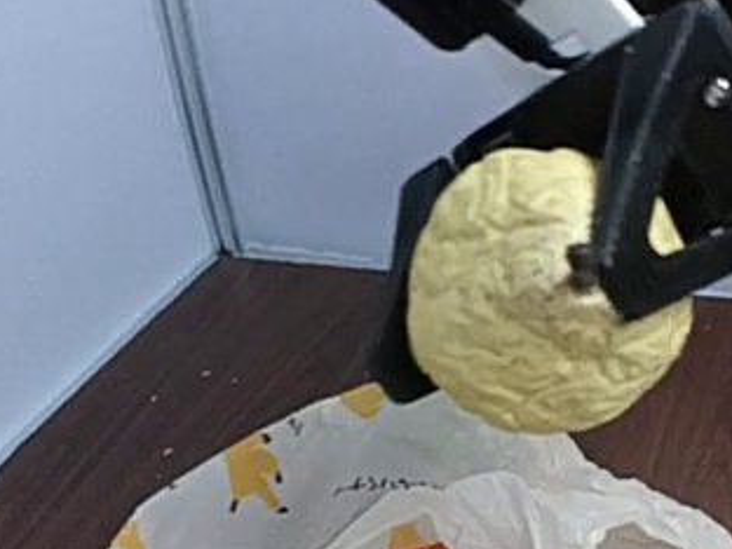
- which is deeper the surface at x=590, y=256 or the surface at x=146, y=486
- The surface at x=146, y=486 sits farther back.
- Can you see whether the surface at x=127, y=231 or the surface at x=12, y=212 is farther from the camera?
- It's the surface at x=127, y=231.
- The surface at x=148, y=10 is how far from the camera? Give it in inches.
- It's roughly 34.5in from the lens.
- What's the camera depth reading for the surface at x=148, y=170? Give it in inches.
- The surface at x=148, y=170 sits about 35.5in away.
